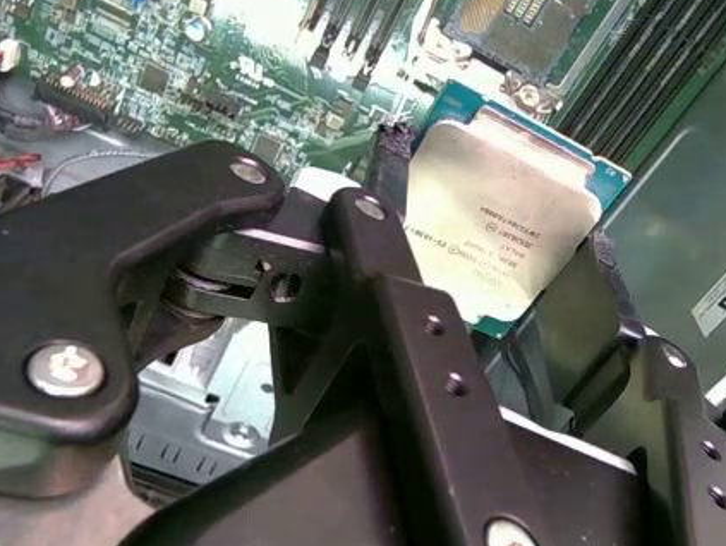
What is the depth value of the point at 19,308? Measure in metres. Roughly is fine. 0.07 metres
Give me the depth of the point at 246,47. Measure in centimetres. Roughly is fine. 31 centimetres
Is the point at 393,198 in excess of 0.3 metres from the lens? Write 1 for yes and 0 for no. 0
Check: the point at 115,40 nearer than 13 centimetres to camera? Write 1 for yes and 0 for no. 0
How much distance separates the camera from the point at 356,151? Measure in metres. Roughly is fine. 0.33 metres
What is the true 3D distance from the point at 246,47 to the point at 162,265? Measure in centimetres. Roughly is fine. 24 centimetres
